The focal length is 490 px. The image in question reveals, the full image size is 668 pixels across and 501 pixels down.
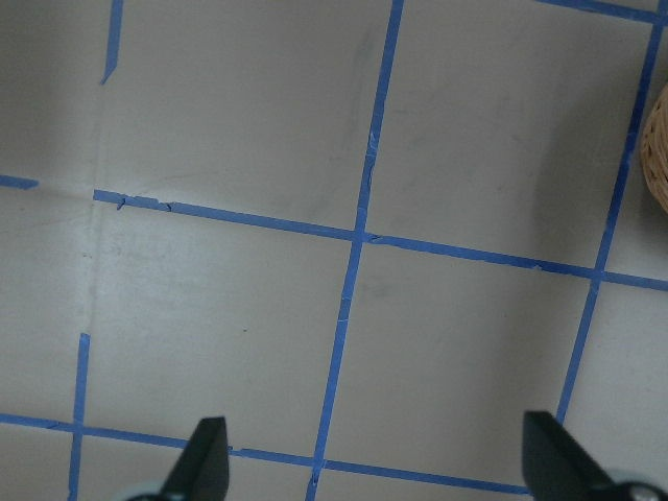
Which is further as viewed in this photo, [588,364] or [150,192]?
[588,364]

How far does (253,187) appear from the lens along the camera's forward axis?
0.451 meters

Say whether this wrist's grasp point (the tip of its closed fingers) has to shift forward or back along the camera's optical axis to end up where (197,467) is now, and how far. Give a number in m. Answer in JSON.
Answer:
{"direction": "back", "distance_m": 0.042}

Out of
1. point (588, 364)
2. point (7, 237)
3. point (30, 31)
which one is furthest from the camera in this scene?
point (588, 364)

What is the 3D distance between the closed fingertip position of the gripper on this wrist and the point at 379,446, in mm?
368

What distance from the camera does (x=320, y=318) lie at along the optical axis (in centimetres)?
47.3

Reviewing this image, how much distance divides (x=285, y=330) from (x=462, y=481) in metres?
0.246

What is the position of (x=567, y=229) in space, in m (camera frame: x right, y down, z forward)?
(0.220, -0.020, 0.463)

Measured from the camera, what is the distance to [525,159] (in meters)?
0.451

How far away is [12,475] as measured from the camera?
497 mm

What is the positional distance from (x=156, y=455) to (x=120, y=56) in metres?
0.387

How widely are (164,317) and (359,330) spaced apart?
190mm

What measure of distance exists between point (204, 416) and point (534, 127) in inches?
16.72

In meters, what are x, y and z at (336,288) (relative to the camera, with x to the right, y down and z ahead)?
(0.000, 0.037, 0.468)

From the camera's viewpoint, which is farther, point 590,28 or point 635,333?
point 635,333

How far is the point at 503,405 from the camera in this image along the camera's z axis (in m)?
0.492

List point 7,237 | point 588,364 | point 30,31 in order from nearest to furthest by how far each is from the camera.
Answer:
point 30,31
point 7,237
point 588,364

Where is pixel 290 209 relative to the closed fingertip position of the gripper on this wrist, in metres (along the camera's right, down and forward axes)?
(-0.054, -0.096, 0.295)

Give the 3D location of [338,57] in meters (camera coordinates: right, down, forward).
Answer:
(0.002, -0.172, 0.433)

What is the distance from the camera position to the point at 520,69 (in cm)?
43.7

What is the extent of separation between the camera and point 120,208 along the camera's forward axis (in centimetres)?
45.2

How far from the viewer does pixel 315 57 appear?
433 mm

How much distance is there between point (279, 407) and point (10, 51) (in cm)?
41.2

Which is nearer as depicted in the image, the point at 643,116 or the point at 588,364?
the point at 643,116

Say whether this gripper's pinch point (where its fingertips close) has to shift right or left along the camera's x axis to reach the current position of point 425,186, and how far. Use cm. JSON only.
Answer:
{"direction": "right", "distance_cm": 7.1}

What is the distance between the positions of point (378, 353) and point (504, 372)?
12.9 cm

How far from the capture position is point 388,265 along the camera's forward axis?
466 millimetres
